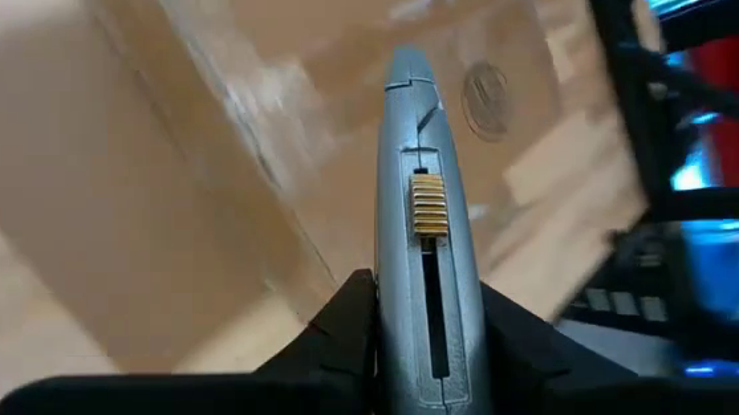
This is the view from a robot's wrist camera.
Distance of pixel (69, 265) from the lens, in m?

0.242 meters

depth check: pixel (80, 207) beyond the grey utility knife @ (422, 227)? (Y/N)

Y

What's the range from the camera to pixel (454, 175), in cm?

8.9 centimeters

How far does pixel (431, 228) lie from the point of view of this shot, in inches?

3.2 inches

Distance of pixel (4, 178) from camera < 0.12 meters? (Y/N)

N

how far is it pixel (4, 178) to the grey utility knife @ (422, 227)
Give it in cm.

25.4 centimeters

